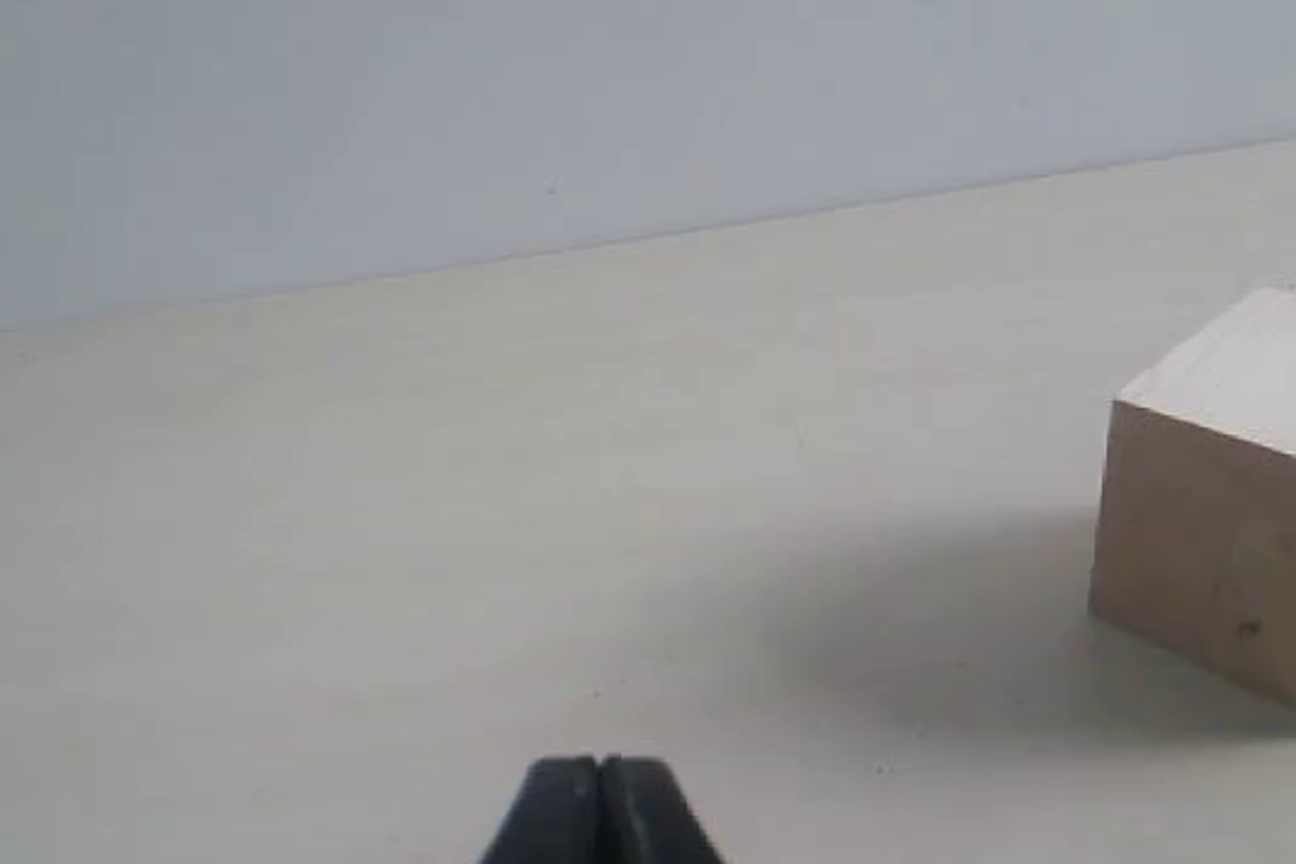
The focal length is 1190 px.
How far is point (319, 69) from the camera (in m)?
0.598
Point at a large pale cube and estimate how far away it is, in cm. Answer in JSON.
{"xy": [1258, 498], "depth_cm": 31.3}
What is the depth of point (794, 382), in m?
0.513
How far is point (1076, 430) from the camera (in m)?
0.456
